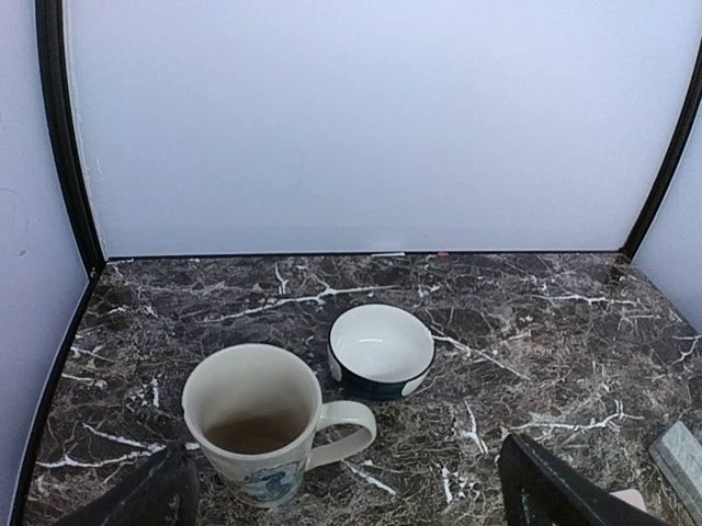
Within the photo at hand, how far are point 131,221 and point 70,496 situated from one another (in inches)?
16.29

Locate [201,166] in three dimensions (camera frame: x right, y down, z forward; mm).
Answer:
(-202, -141, 504)

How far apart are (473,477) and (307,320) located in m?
0.28

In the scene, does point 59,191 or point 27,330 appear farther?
point 59,191

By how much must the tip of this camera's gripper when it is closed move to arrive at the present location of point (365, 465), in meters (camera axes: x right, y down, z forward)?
(0.021, 0.143, 0.241)

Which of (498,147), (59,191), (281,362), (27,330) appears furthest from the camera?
(498,147)

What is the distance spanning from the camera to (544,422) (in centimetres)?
38.1

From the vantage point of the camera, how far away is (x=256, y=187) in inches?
21.28

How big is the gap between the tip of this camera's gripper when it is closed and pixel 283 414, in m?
0.22

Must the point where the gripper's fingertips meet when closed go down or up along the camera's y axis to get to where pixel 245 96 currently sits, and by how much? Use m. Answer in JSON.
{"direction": "up", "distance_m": 0.277}

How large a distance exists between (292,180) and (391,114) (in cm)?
17.3

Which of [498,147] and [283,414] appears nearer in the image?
[283,414]

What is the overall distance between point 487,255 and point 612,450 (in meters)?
0.41

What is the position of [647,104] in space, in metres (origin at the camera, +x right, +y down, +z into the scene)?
(0.636, -0.332, 0.552)

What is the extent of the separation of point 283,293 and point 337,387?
0.561ft

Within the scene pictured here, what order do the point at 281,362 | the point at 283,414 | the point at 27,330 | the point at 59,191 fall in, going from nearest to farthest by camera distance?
the point at 281,362
the point at 283,414
the point at 27,330
the point at 59,191

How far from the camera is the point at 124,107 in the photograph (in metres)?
0.43

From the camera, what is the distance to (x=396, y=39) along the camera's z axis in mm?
441

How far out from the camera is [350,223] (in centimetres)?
60.7

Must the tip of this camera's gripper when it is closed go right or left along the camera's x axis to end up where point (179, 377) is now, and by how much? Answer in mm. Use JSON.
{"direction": "left", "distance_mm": 187}

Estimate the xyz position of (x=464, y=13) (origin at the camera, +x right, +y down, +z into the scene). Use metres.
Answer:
(0.172, -0.350, 0.427)

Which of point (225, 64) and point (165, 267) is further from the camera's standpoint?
point (165, 267)

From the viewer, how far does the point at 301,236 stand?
60.5 centimetres

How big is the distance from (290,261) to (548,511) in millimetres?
543

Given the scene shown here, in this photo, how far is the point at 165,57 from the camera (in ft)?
1.31

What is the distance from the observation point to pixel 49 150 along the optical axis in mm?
402

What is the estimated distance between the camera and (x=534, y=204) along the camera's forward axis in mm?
653
